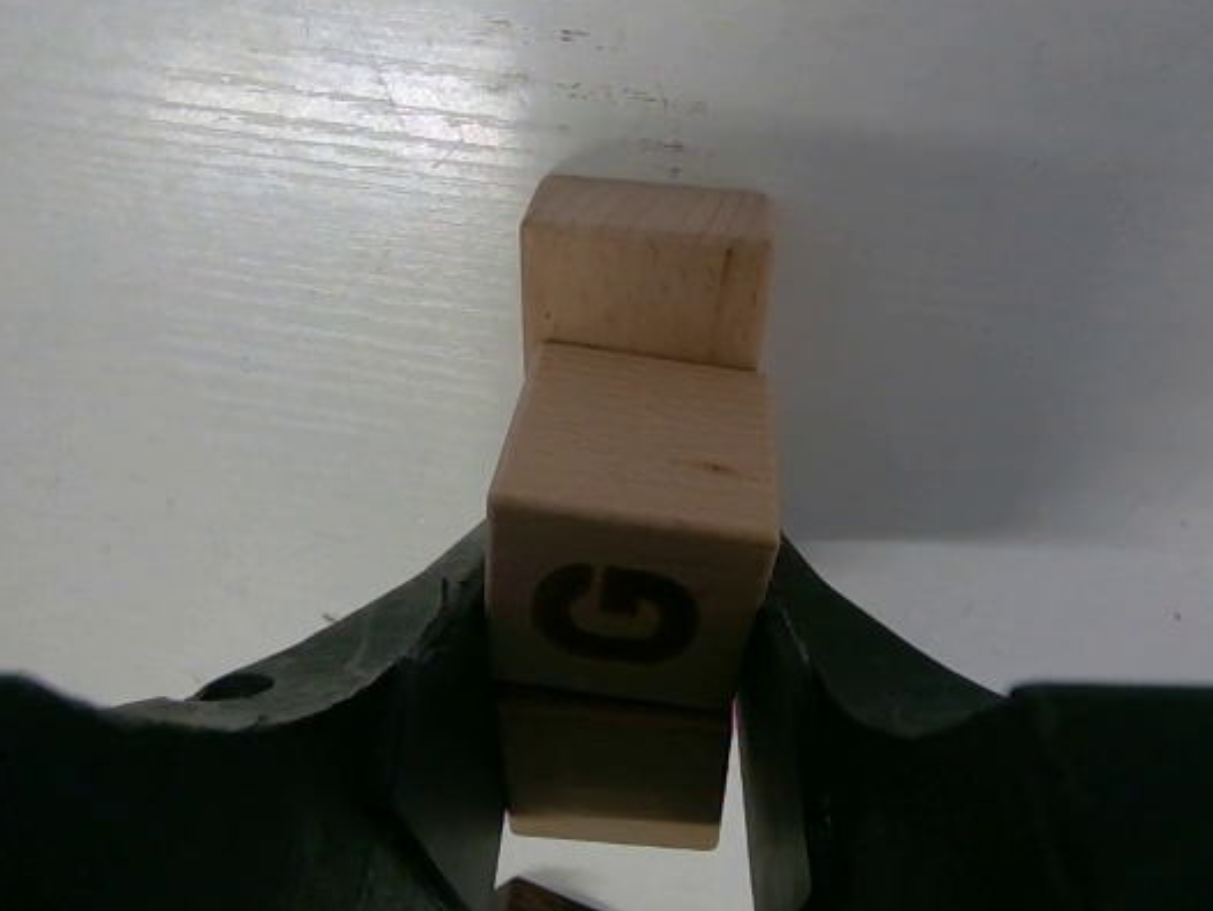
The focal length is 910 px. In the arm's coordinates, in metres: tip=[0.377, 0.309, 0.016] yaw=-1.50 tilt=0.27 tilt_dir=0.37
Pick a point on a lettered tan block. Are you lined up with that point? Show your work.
Lettered tan block: pixel (596, 771)
Going straight down, the gripper lands at: (632, 522)
Gap right in the image ≈ 0.001 m
Gap up in the image ≈ -0.001 m
Image right, in the arm's axes = (cos(yaw), sin(yaw)) = (cos(-1.50), sin(-1.50)) = (0.071, -0.997)
Image up, in the arm's axes = (-sin(yaw), cos(yaw)) = (0.997, 0.071)
Move = gap right × image right + gap up × image up = 0.001 × (0.071, -0.997) + (-0.001) × (0.997, 0.071) = (-0.001, -0.001) m
Target = tip + move = (0.377, 0.309) + (-0.001, -0.001) = (0.376, 0.308) m
Length of the move = √((-0.001)² + (-0.001)²) = 0.001 m
Lined up (within 0.02 m)? 0.001 < 0.02, so yes
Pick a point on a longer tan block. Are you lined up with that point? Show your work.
Longer tan block: pixel (633, 506)
Going straight down, the gripper lands at: (632, 522)
Gap right in the image ≈ 0.006 m
Gap up in the image ≈ 0.040 m
Image right, in the arm's axes = (cos(yaw), sin(yaw)) = (cos(-1.50), sin(-1.50)) = (0.071, -0.997)
Image up, in the arm's axes = (-sin(yaw), cos(yaw)) = (0.997, 0.071)
Move = gap right × image right + gap up × image up = 0.006 × (0.071, -0.997) + 0.040 × (0.997, 0.071) = (0.040, -0.003) m
Target = tip + move = (0.377, 0.309) + (0.040, -0.003) = (0.417, 0.306) m
Length of the move = √(0.040² + (-0.003)²) = 0.040 m
Lined up (within 0.02 m)? 0.040 ≥ 0.02, so no
